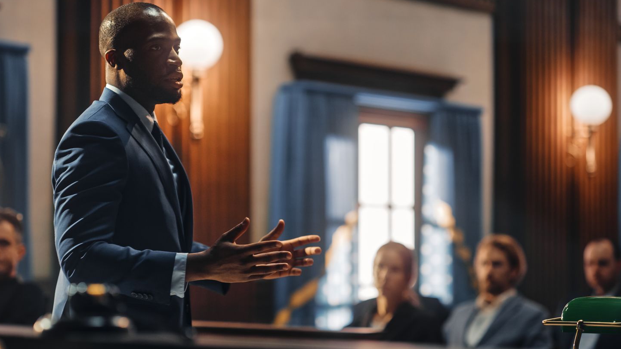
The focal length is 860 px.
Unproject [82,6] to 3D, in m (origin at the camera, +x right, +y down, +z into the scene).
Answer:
(-1.31, -0.97, 4.91)

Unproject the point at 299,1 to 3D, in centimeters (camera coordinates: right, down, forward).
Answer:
(-8, -120, 597)

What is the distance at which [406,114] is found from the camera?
661cm

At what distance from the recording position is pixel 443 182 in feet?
21.5

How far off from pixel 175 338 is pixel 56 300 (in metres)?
0.72

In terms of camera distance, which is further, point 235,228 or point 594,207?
point 594,207

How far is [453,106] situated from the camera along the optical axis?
6.62 meters

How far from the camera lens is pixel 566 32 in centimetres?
733

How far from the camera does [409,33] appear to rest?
6584mm

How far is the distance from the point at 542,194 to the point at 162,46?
574cm

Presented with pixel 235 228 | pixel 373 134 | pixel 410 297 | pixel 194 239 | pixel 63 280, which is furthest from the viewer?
pixel 373 134

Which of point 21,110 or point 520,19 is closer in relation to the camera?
point 21,110

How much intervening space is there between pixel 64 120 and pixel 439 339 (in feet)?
8.22

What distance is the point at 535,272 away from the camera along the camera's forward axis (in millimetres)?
6990

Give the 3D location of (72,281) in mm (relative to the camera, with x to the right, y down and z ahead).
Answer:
(-443, 199, 1578)

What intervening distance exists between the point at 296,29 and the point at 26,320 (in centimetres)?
322

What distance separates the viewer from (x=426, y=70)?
6.65 metres

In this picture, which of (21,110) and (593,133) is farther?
(593,133)

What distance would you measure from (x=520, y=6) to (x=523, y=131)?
1036 mm

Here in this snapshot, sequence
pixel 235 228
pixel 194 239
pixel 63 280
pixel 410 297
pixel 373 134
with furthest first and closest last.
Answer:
pixel 373 134, pixel 194 239, pixel 410 297, pixel 63 280, pixel 235 228

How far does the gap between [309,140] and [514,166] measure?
2.10m

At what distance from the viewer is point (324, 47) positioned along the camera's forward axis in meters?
6.09

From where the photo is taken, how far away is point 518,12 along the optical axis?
7102mm
